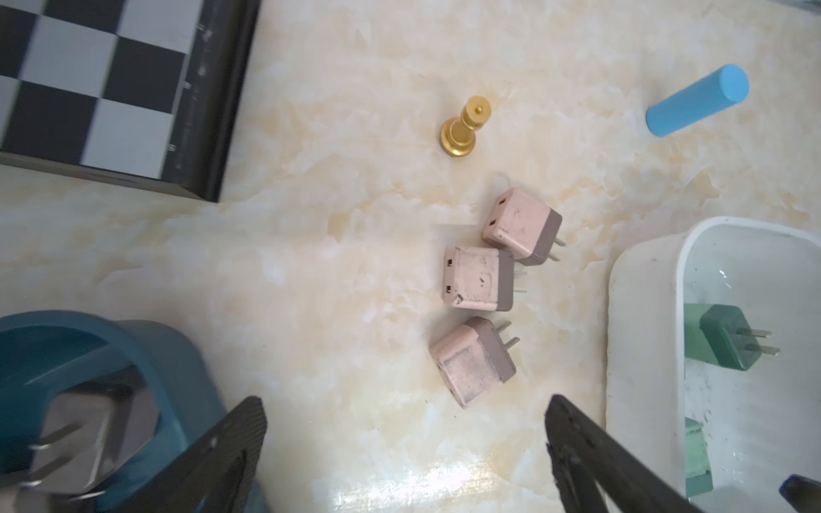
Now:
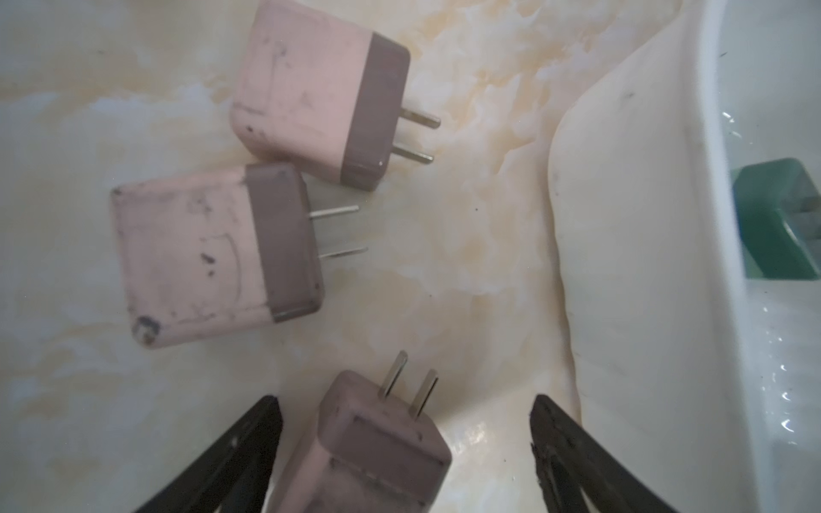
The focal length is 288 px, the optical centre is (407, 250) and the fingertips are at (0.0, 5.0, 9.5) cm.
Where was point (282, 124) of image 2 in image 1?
[513, 237]
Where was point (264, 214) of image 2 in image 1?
[502, 269]
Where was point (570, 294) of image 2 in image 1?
[611, 343]
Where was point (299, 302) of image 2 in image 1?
[506, 305]
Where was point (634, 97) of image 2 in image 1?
[656, 262]
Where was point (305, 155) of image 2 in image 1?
[517, 250]
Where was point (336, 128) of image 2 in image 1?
[531, 243]
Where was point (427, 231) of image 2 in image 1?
[545, 290]
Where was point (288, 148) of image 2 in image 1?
[512, 246]
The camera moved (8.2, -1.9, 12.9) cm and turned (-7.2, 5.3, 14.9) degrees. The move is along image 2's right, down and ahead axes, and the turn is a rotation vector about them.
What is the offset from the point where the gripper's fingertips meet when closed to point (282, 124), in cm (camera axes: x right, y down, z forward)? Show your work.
Same point in image 1: (513, 237)
Lens distortion: small
With the camera's turn undone = (513, 237) rotated by (7.2, -5.3, -14.9) degrees = (474, 178)
Parallax in x = 474 − 282 = 192 px
Pixels from centre = 474 − 407 = 67 px
Depth = (focal length × move right − pixels from centre × move ahead) ÷ parallax = (288 × 8.2 − 67 × 12.9) ÷ 192 = (2361.6 − 864.3) ÷ 192 = 1497.3 ÷ 192 = 7.8 cm
Right of the camera ≈ -3.4 cm
Down from the camera ≈ -3.2 cm
From the fingertips = (right, down, depth) − fingertips = (-3.4, -3.2, 7.8) − (0.0, 5.0, 9.5) = (-3.4, -8.2, -1.7) cm
Between the fingers? no
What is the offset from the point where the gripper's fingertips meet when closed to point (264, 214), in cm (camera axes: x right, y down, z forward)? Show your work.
Same point in image 1: (502, 269)
Lens distortion: small
With the camera's turn undone = (502, 269) rotated by (7.2, -5.3, -14.9) degrees = (471, 212)
Parallax in x = 471 − 264 = 207 px
Pixels from centre = 471 − 407 = 64 px
Depth = (focal length × move right − pixels from centre × move ahead) ÷ parallax = (288 × 8.2 − 64 × 12.9) ÷ 207 = (2361.6 − 825.6) ÷ 207 = 1536 ÷ 207 = 7.4 cm
Right of the camera = (x − centre x) × depth ÷ focal length = (264 − 407) × 7.4 ÷ 288 = -3.7 cm
Down from the camera = (y − centre y) × depth ÷ focal length = (214 − 250) × 7.4 ÷ 288 = -0.9 cm
From the fingertips = (right, down, depth) − fingertips = (-3.7, -0.9, 7.4) − (0.0, 5.0, 9.5) = (-3.7, -5.9, -2.1) cm
Between the fingers? no
